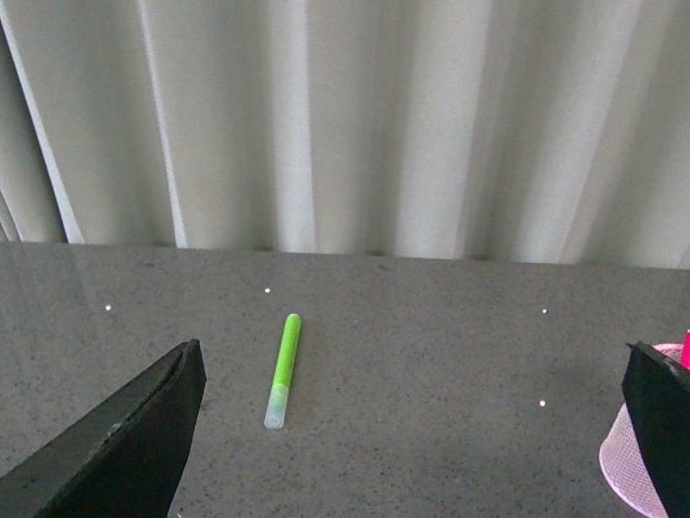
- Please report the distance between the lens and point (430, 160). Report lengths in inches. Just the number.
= 23.1
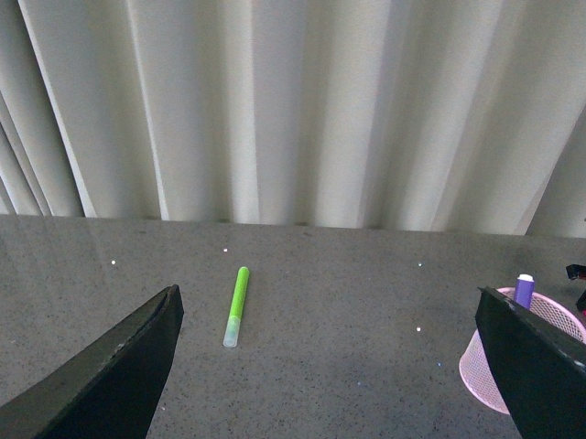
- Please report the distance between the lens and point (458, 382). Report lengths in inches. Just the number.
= 15.8
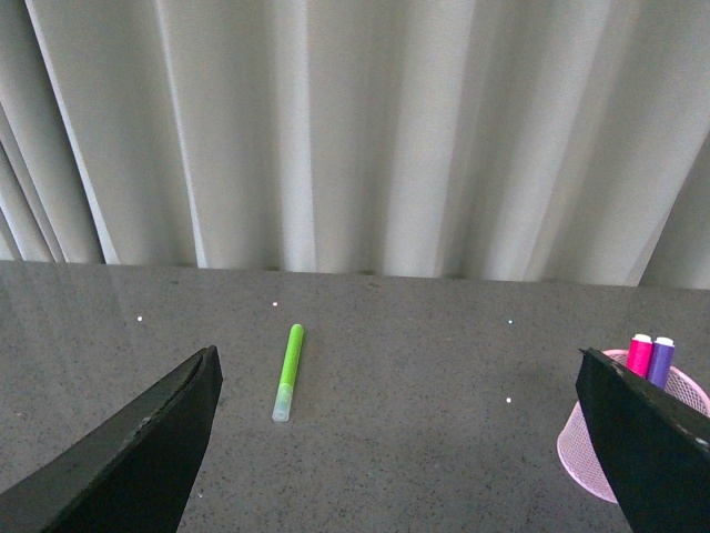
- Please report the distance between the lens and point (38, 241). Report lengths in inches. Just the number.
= 25.5
